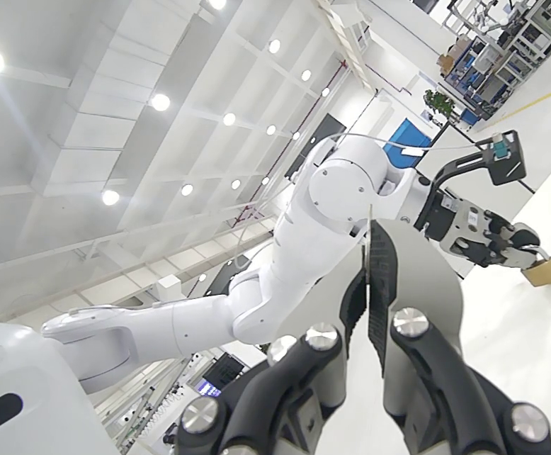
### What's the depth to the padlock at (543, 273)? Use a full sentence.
The padlock at (543, 273) sits 351 mm from the camera.

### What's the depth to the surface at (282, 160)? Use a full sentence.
The surface at (282, 160) sits 6656 mm from the camera.

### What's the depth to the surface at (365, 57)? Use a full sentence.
The surface at (365, 57) sits 5847 mm from the camera.

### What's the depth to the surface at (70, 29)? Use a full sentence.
The surface at (70, 29) sits 2922 mm from the camera.

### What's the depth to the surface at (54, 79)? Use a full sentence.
The surface at (54, 79) sits 3059 mm from the camera.

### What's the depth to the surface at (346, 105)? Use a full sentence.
The surface at (346, 105) sits 6156 mm from the camera.

